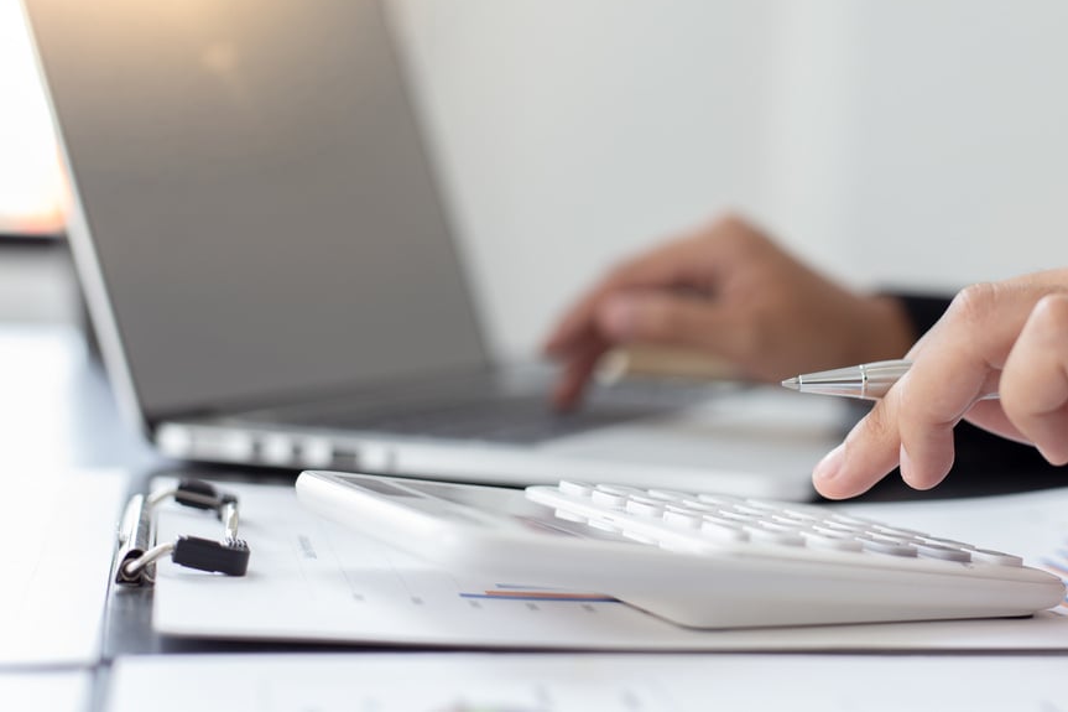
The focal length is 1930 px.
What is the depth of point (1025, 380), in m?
0.396
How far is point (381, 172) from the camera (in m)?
0.789
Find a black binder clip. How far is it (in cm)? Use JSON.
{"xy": [185, 545], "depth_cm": 39.4}
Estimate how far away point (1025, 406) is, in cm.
39.9
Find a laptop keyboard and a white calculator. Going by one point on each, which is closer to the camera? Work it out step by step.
Laptop keyboard: at (480, 414), depth ≈ 67.2 cm
White calculator: at (687, 552), depth ≈ 37.5 cm
Depths: 37.5 < 67.2
Closer: white calculator
